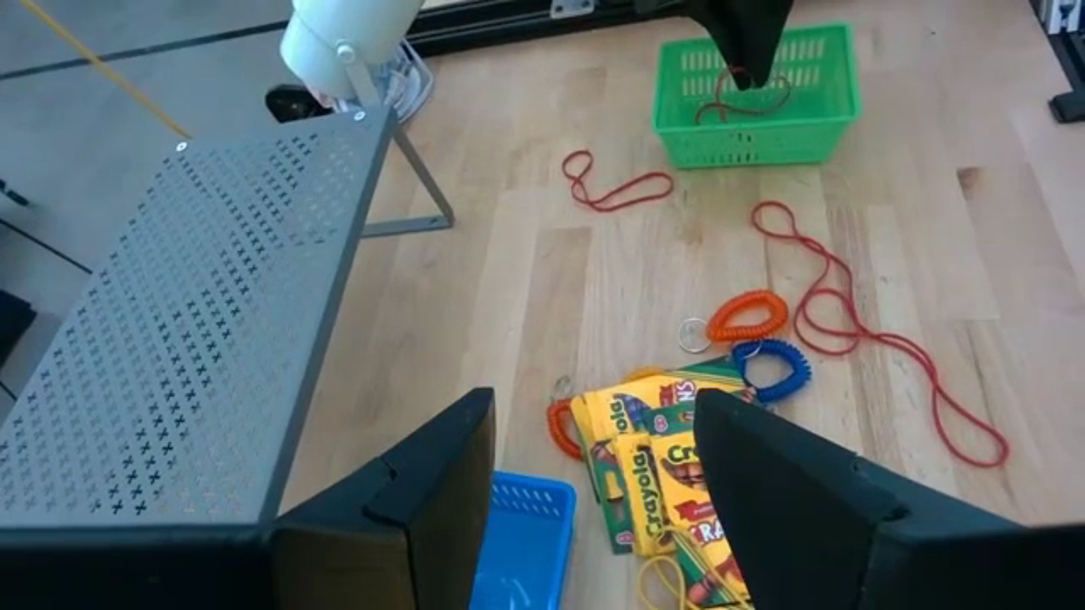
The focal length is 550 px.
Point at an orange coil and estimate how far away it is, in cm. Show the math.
Position in the image: (758, 299)
Opposite edges: (711, 319), (787, 312)
Apparent size = √((787 − 711)² + (319 − 312)²) = 76 px
Actual size ≈ 5.2 cm
Distance from the camera = focal length × actual size ÷ apparent size = 550 × 5.2 ÷ 76 = 37.6 cm
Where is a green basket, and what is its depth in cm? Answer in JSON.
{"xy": [785, 136], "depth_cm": 42.4}
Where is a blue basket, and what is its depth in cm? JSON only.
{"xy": [533, 502], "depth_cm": 34.4}
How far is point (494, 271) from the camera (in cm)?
48.1
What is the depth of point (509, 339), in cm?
44.2
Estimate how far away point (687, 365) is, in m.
0.392
